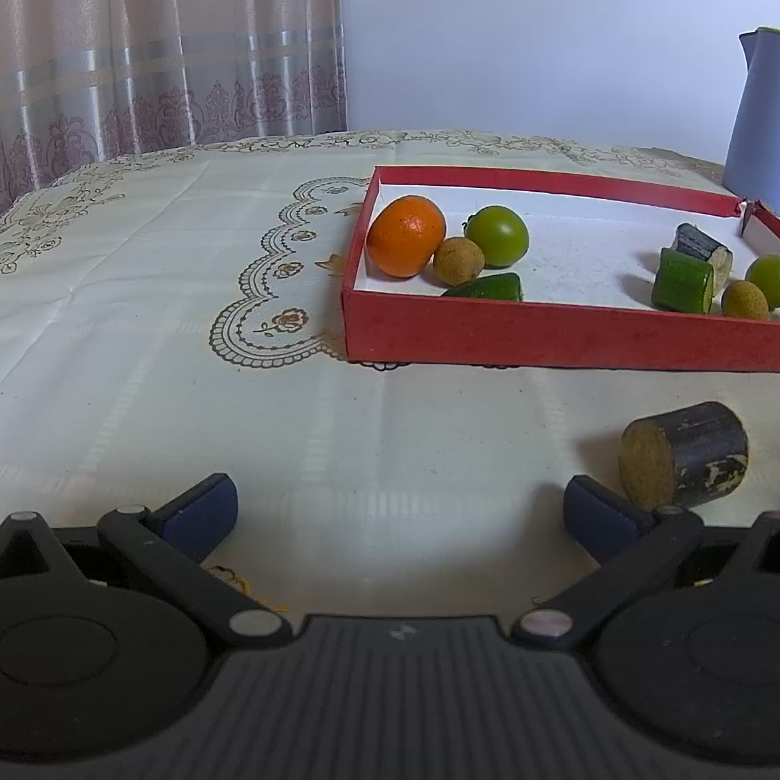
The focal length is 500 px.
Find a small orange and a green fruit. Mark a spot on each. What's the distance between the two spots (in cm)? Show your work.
Small orange: pixel (406, 234), depth ~ 24.5 cm
Green fruit: pixel (495, 228), depth ~ 26.3 cm
Offset in the image plane ~ 4.9 cm
Depth offset = 26.3 - 24.5 = 1.8 cm
Total distance = sqrt(offset in the image plane**2 + depth offset**2) = sqrt(4.9**2 + 1.8**2) = 5.2 cm
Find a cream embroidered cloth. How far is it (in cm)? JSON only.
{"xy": [140, 333], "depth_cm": 23.2}
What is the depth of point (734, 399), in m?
0.193
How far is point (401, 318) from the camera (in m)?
0.197
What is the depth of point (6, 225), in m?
0.404
